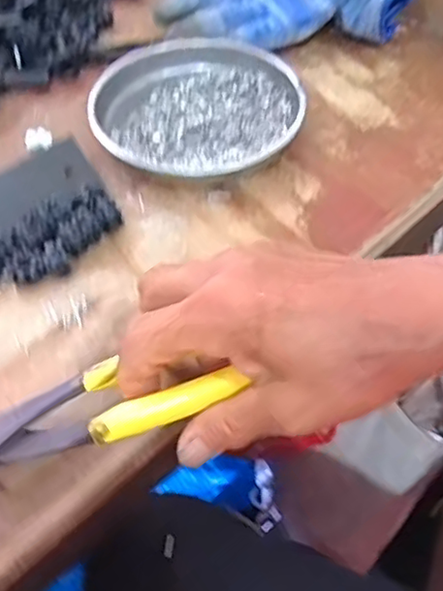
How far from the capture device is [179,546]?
368 mm

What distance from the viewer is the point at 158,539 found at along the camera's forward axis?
1.202 feet

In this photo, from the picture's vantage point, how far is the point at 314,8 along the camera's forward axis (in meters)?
0.449

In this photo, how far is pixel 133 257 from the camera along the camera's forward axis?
1.132 ft

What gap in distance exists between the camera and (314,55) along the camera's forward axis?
1.515ft

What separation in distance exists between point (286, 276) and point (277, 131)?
0.202 meters

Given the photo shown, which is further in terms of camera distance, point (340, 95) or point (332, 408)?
point (340, 95)

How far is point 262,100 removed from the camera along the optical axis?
0.422 metres

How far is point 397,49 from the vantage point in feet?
1.523

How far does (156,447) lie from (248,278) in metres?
0.105

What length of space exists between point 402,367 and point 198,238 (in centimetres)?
17.0

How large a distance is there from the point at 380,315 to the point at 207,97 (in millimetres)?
266

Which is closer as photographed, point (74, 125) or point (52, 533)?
point (52, 533)

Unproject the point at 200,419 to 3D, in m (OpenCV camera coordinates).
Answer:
(-0.008, 0.049, 0.245)

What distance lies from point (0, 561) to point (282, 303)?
0.155 metres

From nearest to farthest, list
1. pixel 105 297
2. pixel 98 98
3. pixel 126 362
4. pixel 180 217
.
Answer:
pixel 126 362 < pixel 105 297 < pixel 180 217 < pixel 98 98

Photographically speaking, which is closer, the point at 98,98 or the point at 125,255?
the point at 125,255

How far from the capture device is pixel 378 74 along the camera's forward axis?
1.464ft

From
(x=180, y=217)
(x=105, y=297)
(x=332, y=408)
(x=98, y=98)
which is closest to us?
(x=332, y=408)

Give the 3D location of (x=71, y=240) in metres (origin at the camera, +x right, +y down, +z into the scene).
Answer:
(-0.078, -0.028, 0.330)

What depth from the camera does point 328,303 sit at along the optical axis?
0.215 meters

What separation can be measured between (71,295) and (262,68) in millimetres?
217

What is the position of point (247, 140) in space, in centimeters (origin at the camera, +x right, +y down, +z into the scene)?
(1.6, -9.6, 39.8)
